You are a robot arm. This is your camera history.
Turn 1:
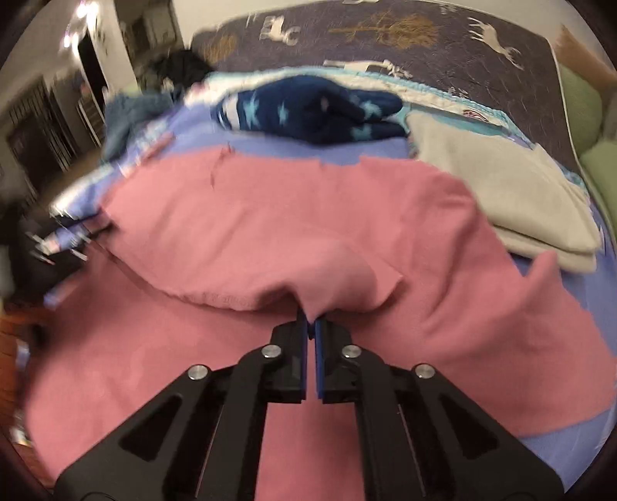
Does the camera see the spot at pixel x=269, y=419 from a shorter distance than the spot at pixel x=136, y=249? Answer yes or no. yes
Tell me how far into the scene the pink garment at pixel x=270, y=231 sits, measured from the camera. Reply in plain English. The pink garment at pixel x=270, y=231 sits 18.1 centimeters from the camera.
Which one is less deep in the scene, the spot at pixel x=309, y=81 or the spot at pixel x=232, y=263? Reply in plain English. Between the spot at pixel x=309, y=81 and the spot at pixel x=232, y=263, the one closer to the camera is the spot at pixel x=232, y=263.
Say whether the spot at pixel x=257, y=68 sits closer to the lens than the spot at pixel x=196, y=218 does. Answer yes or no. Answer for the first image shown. no
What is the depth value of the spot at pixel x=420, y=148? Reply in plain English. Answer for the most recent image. From where the picture was taken, the spot at pixel x=420, y=148 is about 16.9 centimeters away.
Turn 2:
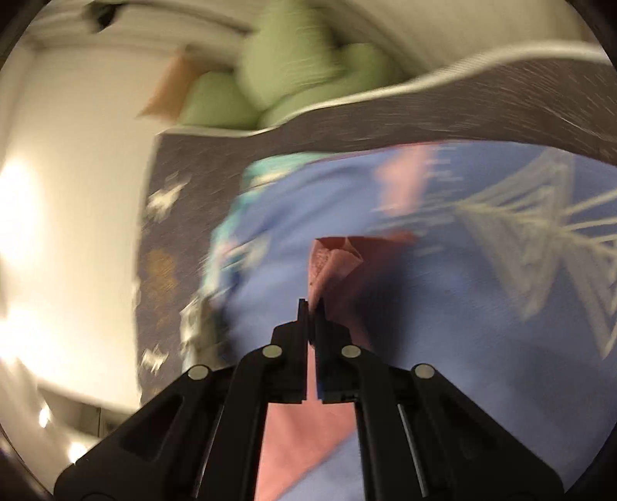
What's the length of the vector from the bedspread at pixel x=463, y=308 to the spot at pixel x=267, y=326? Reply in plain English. The 3D distance between the bedspread at pixel x=463, y=308 and the spot at pixel x=267, y=326 comes to 19.7 centimeters.
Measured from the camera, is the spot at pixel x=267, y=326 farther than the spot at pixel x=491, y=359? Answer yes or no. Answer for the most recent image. yes
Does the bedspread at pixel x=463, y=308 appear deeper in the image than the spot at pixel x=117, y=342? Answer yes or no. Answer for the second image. no
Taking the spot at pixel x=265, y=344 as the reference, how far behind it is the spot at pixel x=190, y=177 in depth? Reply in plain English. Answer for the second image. The depth offset of the spot at pixel x=190, y=177 relative to the spot at pixel x=265, y=344 is 67.2 centimeters.
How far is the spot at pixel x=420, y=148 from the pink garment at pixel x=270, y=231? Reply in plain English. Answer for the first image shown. The pink garment at pixel x=270, y=231 lies at a distance from the spot at pixel x=420, y=148 of about 14.0 centimeters.
